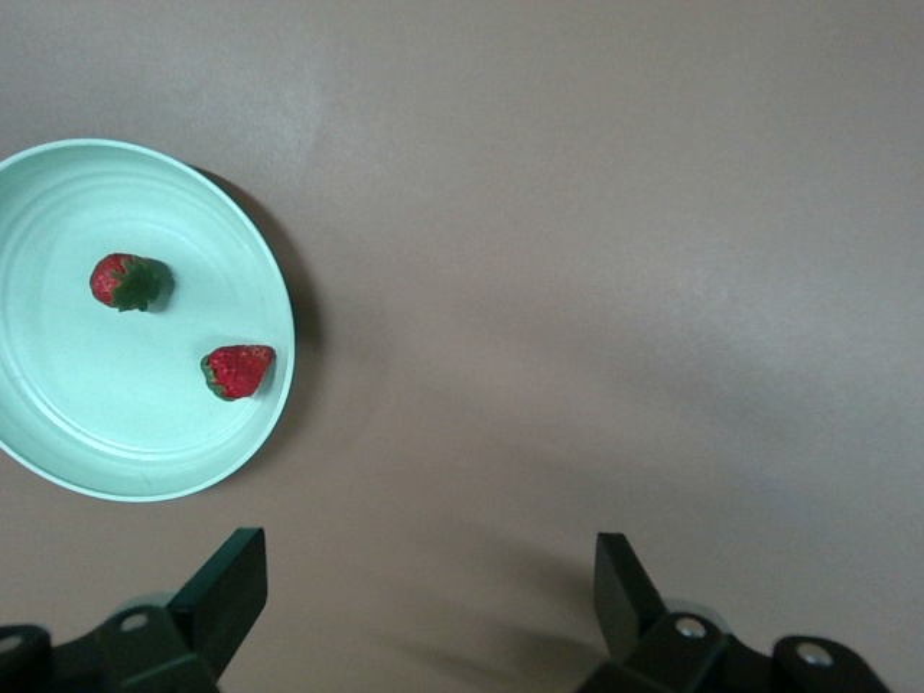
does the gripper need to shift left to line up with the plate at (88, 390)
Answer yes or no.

Yes

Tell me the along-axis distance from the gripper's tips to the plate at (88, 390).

Approximately 0.167m.

